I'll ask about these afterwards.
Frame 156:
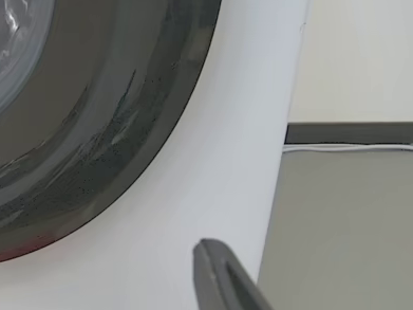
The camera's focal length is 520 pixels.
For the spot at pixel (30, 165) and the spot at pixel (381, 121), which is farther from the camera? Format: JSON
{"result": "spot at pixel (381, 121)"}
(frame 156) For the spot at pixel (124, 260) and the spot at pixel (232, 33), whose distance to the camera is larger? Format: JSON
{"result": "spot at pixel (124, 260)"}
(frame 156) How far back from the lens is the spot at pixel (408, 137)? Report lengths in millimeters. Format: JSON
{"result_mm": 1009}
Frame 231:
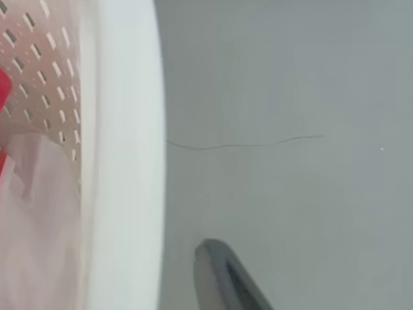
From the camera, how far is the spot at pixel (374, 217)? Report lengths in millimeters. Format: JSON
{"result_mm": 250}
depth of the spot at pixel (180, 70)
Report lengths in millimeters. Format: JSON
{"result_mm": 261}
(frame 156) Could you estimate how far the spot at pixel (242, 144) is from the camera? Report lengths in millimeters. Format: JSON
{"result_mm": 383}
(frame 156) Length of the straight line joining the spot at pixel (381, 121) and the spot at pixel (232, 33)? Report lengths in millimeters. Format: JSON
{"result_mm": 700}
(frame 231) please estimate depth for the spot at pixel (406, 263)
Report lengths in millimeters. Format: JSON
{"result_mm": 245}
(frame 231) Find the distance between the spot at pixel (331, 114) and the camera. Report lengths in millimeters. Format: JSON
{"result_mm": 262}
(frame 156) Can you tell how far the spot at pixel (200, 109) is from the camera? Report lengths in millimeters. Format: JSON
{"result_mm": 366}
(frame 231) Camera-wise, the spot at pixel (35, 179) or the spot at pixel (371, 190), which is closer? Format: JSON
{"result": "spot at pixel (35, 179)"}
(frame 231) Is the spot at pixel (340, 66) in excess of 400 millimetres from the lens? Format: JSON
{"result": false}
